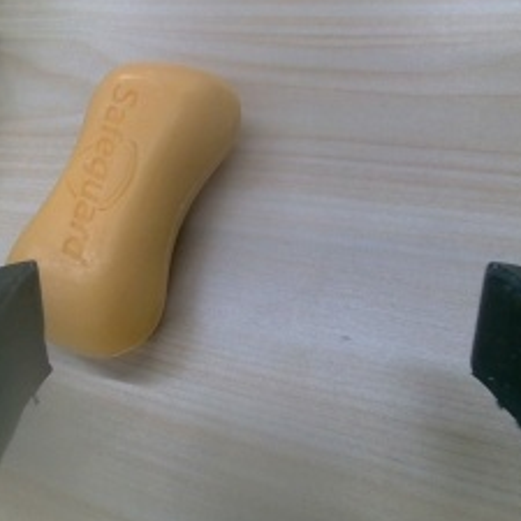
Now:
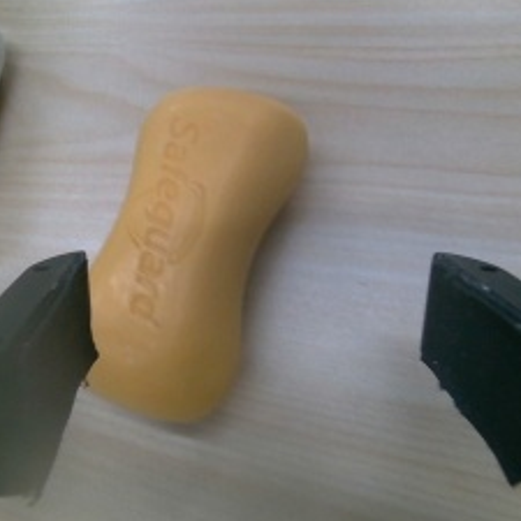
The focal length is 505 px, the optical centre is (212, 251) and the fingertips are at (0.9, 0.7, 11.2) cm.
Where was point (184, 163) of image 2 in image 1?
[121, 124]
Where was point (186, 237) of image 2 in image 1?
[117, 188]
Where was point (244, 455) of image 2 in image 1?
[192, 403]
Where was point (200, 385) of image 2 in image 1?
[122, 322]
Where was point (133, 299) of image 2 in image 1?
[65, 242]
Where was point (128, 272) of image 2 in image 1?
[64, 218]
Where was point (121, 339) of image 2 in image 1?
[50, 275]
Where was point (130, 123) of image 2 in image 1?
[91, 101]
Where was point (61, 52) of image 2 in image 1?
[35, 38]
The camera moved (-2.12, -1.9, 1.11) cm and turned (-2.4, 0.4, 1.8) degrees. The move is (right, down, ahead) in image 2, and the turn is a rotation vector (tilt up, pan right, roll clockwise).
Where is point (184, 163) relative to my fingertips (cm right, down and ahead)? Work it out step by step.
Match in image 1: (121, 124)
Lens distortion: small
Corrected for the turn = (121, 124) rotated by (2.4, -0.4, -1.8) degrees = (112, 104)
Disparity in x = 112 − 184 = -72 px
Pixels from centre = 112 − 212 = -100 px
Depth = (focal length × move right − pixels from centre × move ahead) / disparity = (505 × (-2.12) − (-100) × 1.11) / (-72) = (-1070.6 − (-111)) / (-72) = -959.6 / (-72) = 13.3 cm
Right of the camera = (x − centre x) × depth / focal length = (184 − 212) × 13.3 / 505 = -0.7 cm
Down from the camera = (y − centre y) × depth / focal length = (163 − 251) × 13.3 / 505 = -2.3 cm
From the fingertips = (right, down, depth) − fingertips = (-0.7, -2.3, 13.3) − (0.9, 0.7, 11.2) = (-1.6, -3.0, 2.1) cm
Would the fingertips close on that exact spot? no
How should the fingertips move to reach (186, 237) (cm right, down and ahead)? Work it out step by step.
Match in image 1: (117, 188)
Lens distortion: small
Corrected for the turn = (117, 188) rotated by (2.4, -0.4, -1.8) degrees = (110, 169)
Disparity in x = 110 − 186 = -76 px
Pixels from centre = 110 − 212 = -102 px
Depth = (focal length × move right − pixels from centre × move ahead) / disparity = (505 × (-2.12) − (-102) × 1.11) / (-76) = (-1070.6 − (-113.22)) / (-76) = -957.38 / (-76) = 12.6 cm
Right of the camera = (x − centre x) × depth / focal length = (186 − 212) × 12.6 / 505 = -0.6 cm
Down from the camera = (y − centre y) × depth / focal length = (237 − 251) × 12.6 / 505 = -0.3 cm
From the fingertips = (right, down, depth) − fingertips = (-0.6, -0.3, 12.6) − (0.9, 0.7, 11.2) = (-1.5, -1.0, 1.4) cm
Would the fingertips close on that exact spot? no
